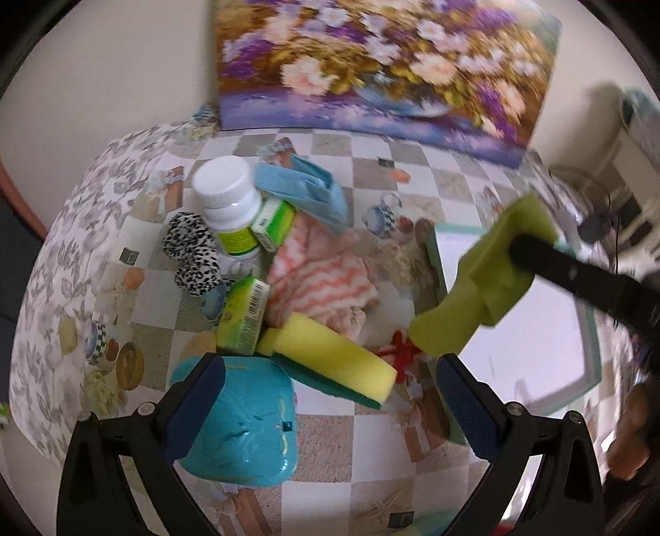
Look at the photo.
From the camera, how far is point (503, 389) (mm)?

214

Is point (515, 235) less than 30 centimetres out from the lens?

yep

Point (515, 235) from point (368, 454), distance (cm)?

20.9

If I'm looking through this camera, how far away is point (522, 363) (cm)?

22.5

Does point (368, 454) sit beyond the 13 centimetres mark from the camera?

yep

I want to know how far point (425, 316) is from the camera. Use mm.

164

